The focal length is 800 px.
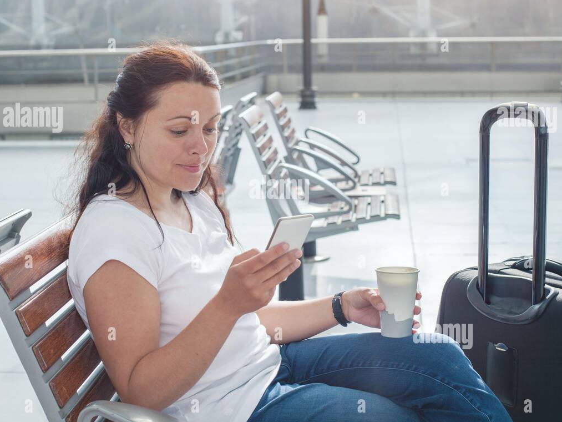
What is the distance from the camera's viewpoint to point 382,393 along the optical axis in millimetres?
1872

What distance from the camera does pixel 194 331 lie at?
5.13 feet

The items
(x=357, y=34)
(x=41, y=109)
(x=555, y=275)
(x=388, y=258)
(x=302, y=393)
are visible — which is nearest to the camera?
(x=302, y=393)

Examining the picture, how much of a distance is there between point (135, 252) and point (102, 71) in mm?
10140

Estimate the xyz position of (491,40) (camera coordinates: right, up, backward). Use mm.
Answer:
(4489, 3621, -17050)

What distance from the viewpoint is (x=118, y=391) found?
1597mm

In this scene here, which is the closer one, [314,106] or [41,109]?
[41,109]

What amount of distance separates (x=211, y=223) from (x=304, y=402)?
22.1 inches

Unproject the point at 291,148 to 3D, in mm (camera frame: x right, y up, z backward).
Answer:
(69, 411, -5268)

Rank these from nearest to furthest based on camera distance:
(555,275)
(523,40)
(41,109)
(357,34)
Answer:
(555,275), (41,109), (523,40), (357,34)

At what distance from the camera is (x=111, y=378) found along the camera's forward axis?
5.33 ft

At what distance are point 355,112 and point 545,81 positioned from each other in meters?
5.48

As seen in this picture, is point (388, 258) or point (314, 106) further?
point (314, 106)

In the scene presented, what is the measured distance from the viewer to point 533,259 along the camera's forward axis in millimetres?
2042

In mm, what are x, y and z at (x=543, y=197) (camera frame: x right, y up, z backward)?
(689, 34, -2096)

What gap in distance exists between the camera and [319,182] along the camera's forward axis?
167 inches

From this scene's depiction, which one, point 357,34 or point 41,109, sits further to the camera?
point 357,34

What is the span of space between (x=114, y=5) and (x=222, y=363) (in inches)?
979

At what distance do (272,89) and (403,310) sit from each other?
16506mm

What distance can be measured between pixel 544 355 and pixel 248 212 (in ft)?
14.5

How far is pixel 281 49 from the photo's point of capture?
62.0 feet

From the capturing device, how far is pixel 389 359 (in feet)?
6.19

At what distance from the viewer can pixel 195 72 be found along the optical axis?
5.99 ft
